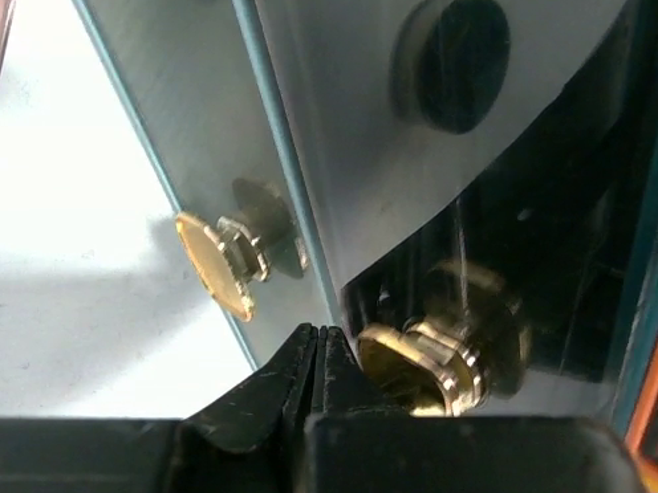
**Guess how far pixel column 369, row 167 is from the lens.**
Roughly 99 mm

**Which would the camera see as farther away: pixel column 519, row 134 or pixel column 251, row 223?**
Pixel column 251, row 223

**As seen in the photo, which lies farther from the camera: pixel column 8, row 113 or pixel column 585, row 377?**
Pixel column 8, row 113

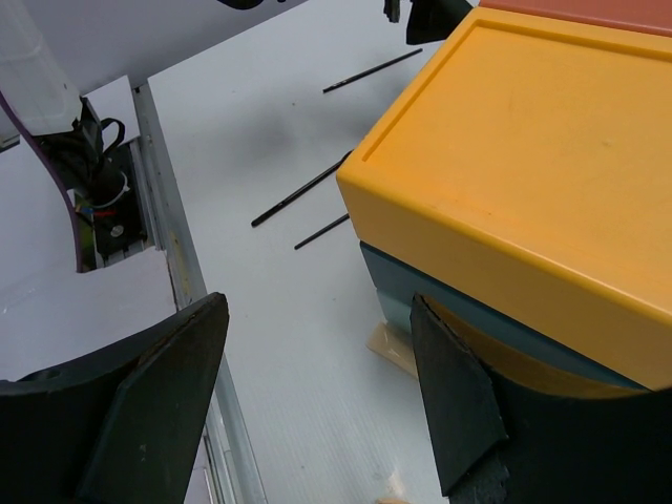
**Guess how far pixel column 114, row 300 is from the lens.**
Roughly 518 mm

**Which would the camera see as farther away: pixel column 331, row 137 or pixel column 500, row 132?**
Pixel column 331, row 137

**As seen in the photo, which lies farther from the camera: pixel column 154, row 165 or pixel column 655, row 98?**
Pixel column 154, row 165

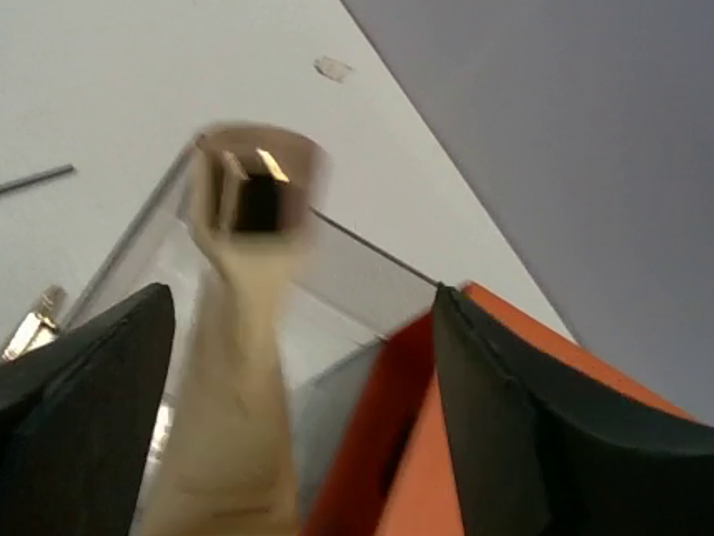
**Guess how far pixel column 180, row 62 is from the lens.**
Roughly 478 mm

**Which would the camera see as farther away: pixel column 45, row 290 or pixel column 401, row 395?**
Pixel column 45, row 290

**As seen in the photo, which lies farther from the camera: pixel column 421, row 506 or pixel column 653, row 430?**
Pixel column 421, row 506

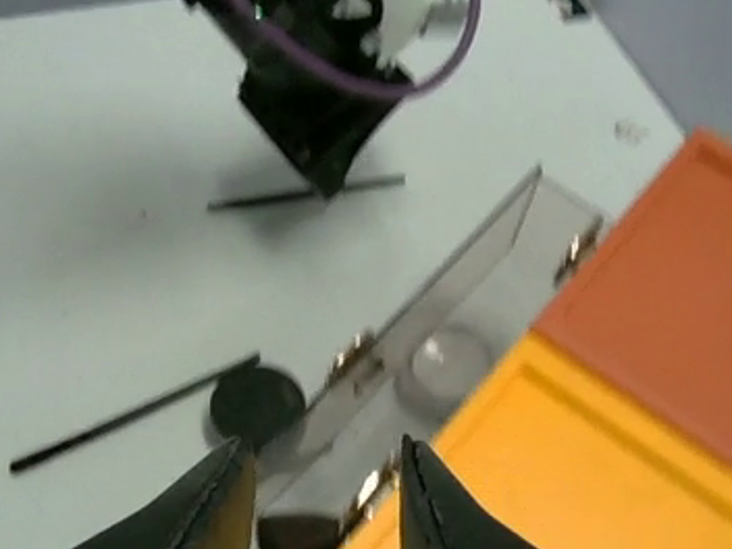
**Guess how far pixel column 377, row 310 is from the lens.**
Roughly 609 mm

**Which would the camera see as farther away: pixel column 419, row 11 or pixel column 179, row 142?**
Pixel column 179, row 142

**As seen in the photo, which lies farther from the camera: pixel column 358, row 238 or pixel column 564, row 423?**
Pixel column 358, row 238

